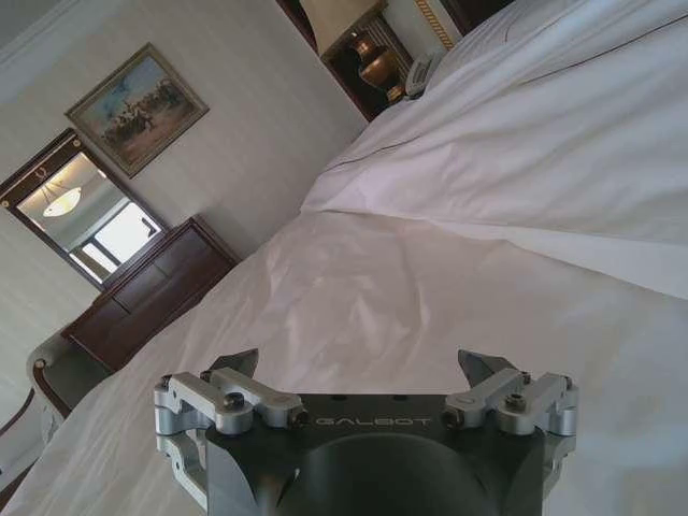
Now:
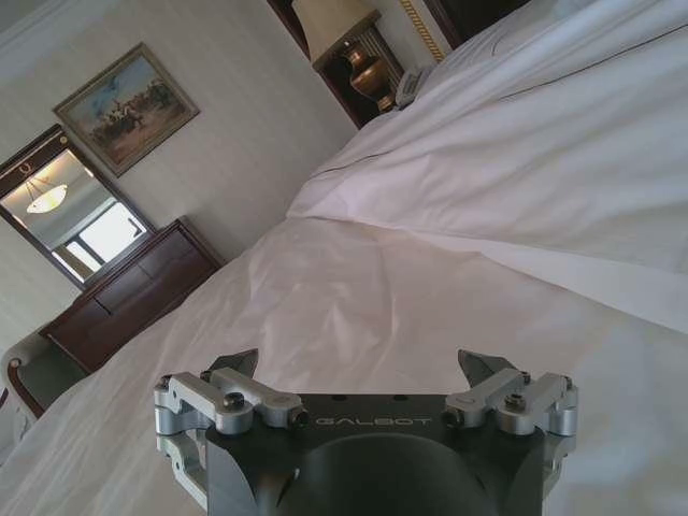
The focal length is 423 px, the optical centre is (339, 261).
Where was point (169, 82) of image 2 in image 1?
[177, 81]
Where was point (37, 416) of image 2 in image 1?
[64, 415]
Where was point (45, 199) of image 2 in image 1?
[60, 202]
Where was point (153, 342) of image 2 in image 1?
[175, 340]
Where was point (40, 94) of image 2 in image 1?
[52, 98]
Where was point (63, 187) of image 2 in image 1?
[78, 190]
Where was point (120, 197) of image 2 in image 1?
[134, 197]
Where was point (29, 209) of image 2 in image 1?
[45, 212]
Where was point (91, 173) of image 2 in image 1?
[105, 175]
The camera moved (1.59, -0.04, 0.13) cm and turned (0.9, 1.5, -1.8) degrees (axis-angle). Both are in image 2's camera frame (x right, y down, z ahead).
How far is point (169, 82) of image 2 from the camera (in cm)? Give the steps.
In image 1: (177, 81)
Lens distortion: small
Corrected for the turn = (177, 81) rotated by (-0.9, -1.5, 1.8) degrees = (171, 82)
Disparity in x = 171 - 169 = 2 px, too small to triangulate
Depth: about 311.5 cm
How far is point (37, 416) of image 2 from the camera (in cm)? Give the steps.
In image 1: (64, 415)
Lens distortion: small
Corrected for the turn = (64, 415) rotated by (-0.9, -1.5, 1.8) degrees = (41, 416)
Disparity in x = 41 - 37 = 4 px, too small to triangulate
Depth: about 251.6 cm
